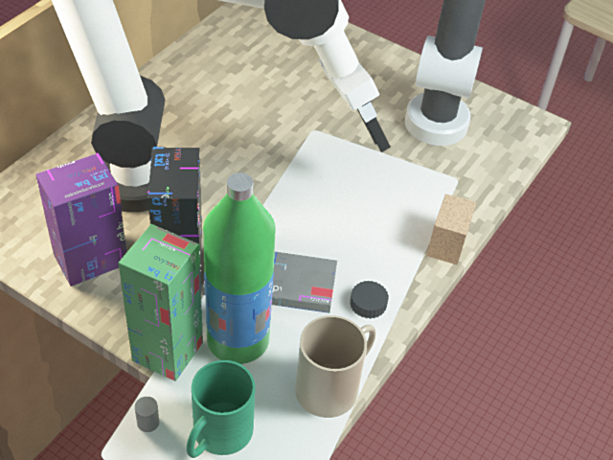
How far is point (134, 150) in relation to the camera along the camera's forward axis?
4.473 feet

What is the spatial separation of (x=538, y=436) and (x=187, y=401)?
1165mm

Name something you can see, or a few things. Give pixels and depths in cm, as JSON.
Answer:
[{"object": "box", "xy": [83, 218], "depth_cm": 126.6}]

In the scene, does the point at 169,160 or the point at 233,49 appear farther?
the point at 233,49

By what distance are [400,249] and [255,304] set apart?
0.330 m

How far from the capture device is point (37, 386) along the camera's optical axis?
6.233ft

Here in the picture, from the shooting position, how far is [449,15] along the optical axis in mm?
1455

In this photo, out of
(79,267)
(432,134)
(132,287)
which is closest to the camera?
(132,287)

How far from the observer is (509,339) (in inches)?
91.26

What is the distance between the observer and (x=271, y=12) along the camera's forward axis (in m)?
1.194

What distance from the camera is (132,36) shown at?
5.321 feet

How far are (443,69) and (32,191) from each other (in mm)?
680

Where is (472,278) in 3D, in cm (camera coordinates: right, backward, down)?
(43.4, -244.1, 12.6)

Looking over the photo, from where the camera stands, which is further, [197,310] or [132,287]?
[197,310]

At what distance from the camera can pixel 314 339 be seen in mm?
1230

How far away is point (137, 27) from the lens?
1.621 m

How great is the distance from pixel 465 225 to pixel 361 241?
0.535 feet

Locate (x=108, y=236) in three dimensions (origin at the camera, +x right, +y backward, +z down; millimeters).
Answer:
(-278, -1317, 9)
